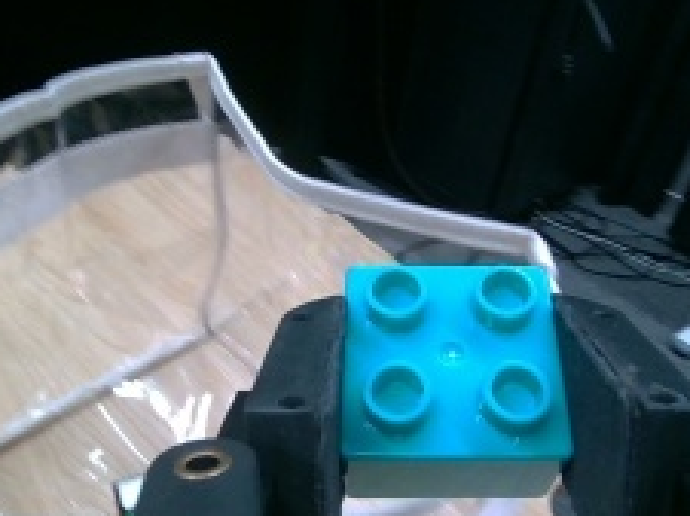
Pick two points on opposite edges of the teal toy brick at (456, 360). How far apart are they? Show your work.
Real span ≈ 3.6 cm
Edges: (456, 267), (456, 496)
Span in pixels = 496 - 267 = 229 px
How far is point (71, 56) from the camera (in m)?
1.24
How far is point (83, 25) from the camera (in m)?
1.23
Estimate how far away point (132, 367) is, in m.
0.43
